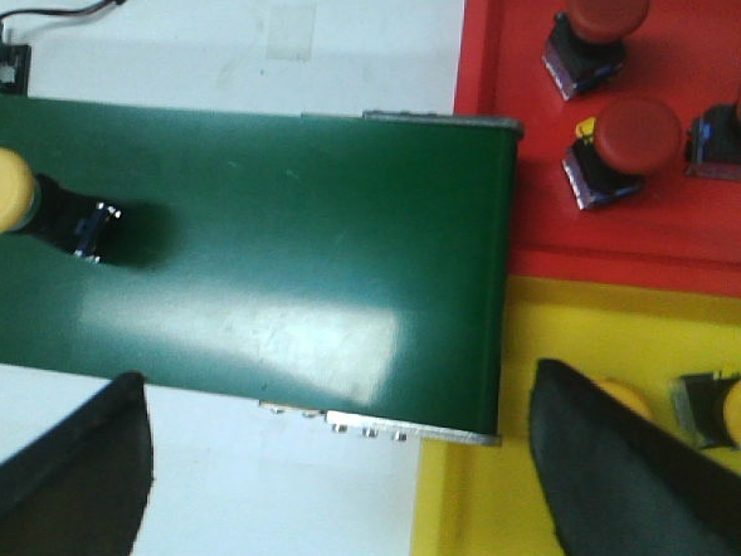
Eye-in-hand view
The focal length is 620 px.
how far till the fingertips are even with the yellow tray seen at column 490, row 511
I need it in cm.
16.6 centimetres

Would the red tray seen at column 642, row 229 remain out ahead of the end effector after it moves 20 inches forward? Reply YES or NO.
NO

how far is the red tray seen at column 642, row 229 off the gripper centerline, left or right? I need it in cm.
right 16.7 centimetres

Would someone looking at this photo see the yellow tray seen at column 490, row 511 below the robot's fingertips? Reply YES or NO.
YES

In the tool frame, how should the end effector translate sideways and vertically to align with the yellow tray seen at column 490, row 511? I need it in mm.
right 79 millimetres and down 181 millimetres

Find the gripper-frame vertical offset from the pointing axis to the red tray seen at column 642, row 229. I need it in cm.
down 4.3 centimetres

